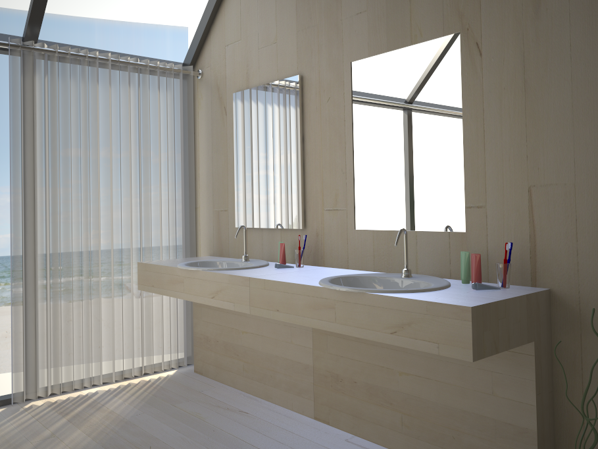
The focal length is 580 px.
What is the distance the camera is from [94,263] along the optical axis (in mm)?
3630

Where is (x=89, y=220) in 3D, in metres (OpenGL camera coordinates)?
(-1.28, 0.03, -3.55)

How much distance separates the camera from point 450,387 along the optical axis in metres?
2.44

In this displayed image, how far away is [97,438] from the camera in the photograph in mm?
2887

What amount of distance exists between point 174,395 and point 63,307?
2.77ft

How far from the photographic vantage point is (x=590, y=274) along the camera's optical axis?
2120mm

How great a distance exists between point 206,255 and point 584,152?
2.64 m

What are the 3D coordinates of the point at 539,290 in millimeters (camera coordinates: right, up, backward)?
(904, -244, -2212)

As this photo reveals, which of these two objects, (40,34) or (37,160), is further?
(40,34)

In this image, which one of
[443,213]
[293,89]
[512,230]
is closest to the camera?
[512,230]

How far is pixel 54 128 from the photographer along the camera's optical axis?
11.3ft

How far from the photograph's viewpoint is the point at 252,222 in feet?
11.9

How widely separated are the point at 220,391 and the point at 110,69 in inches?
83.0

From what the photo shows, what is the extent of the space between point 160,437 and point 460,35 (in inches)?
92.0

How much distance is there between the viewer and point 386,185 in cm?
283

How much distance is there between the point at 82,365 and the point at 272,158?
1691 millimetres

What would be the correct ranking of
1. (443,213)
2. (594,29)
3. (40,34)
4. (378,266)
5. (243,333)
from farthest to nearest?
(40,34)
(243,333)
(378,266)
(443,213)
(594,29)

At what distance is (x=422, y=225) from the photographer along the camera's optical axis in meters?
2.67

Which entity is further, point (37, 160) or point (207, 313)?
point (207, 313)

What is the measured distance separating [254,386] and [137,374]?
859mm

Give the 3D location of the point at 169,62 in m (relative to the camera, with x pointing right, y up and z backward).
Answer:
(-0.92, 1.15, -4.07)

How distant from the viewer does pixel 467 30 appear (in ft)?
8.03

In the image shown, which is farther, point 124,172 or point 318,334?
point 124,172
